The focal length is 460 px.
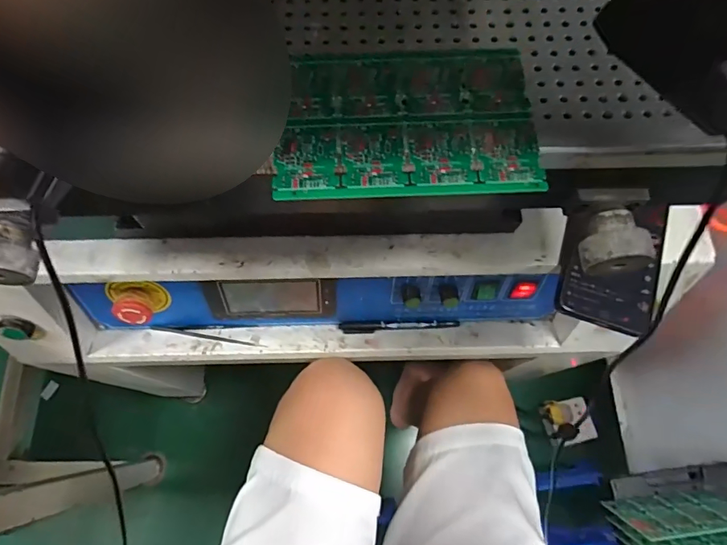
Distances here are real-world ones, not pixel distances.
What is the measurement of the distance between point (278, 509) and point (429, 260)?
0.27m

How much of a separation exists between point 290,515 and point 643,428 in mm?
823

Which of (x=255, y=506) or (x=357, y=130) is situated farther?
(x=255, y=506)

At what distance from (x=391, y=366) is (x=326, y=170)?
1013 mm

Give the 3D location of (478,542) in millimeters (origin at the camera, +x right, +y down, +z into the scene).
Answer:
(115, 274, 473)

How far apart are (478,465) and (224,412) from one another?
679mm

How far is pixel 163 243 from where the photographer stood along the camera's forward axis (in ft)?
1.32

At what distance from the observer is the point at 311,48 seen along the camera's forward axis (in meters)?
0.24

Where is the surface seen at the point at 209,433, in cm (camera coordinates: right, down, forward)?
(-34.8, 36.3, 101.4)

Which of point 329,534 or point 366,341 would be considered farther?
point 366,341

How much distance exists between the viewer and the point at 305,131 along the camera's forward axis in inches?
8.86

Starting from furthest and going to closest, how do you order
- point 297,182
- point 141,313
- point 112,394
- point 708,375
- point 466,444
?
point 112,394
point 708,375
point 466,444
point 141,313
point 297,182

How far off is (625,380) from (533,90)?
936mm

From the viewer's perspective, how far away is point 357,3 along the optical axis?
25.7 cm

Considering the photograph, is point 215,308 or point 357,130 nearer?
point 357,130

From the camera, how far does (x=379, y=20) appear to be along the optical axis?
254 mm

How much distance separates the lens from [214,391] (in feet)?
3.32

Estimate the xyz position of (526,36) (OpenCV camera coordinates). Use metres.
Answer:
(0.088, -0.128, 0.254)

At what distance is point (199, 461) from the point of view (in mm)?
1011

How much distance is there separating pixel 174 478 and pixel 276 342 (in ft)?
2.26

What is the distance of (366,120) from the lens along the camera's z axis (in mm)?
230

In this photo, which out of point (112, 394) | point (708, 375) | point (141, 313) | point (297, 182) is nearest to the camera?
point (297, 182)

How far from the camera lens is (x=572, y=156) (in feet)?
0.78
